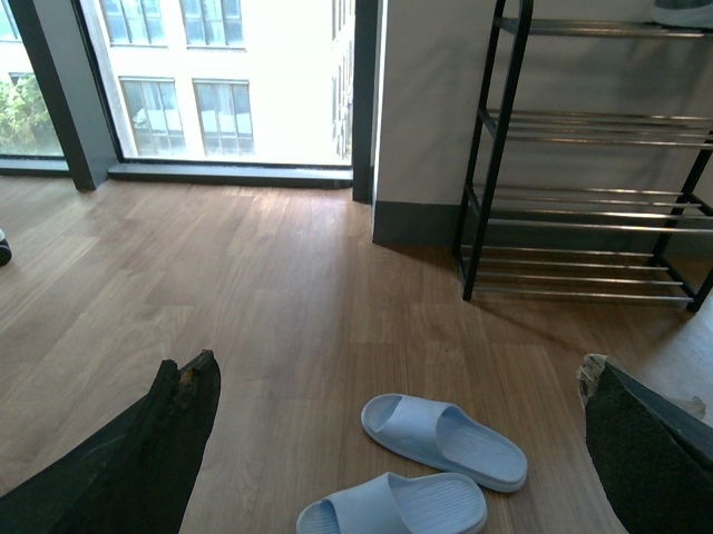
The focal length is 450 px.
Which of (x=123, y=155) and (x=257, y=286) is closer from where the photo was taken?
(x=257, y=286)

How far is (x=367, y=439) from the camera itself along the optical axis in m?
0.68

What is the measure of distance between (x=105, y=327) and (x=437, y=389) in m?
0.65

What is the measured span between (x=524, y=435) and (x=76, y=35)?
1.66 metres

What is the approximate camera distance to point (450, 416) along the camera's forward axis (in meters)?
0.66

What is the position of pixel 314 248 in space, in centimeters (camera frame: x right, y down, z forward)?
(-10.6, -6.4, 114.9)

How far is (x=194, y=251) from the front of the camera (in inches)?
44.45

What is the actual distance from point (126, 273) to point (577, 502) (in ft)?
3.30

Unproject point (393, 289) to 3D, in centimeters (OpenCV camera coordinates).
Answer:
(8.5, 3.6, 99.3)

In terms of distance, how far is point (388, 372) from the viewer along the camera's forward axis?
78.2 cm

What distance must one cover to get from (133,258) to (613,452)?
46.57 inches

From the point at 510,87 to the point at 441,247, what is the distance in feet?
1.65

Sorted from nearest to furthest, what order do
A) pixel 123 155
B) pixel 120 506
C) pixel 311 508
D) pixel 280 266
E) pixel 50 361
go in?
pixel 120 506 < pixel 311 508 < pixel 50 361 < pixel 280 266 < pixel 123 155

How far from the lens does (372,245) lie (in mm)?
1162

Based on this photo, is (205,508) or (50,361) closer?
(205,508)

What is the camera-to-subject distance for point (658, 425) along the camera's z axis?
7.5cm

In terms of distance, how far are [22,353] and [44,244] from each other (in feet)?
1.50

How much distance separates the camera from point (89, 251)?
3.687 ft

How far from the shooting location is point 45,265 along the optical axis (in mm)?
1070

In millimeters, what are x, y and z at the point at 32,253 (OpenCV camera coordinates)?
(-820, -52, 1118)

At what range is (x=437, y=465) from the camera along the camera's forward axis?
0.63 metres

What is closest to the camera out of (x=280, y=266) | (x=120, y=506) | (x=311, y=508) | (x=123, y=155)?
(x=120, y=506)

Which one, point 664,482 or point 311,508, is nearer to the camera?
point 664,482
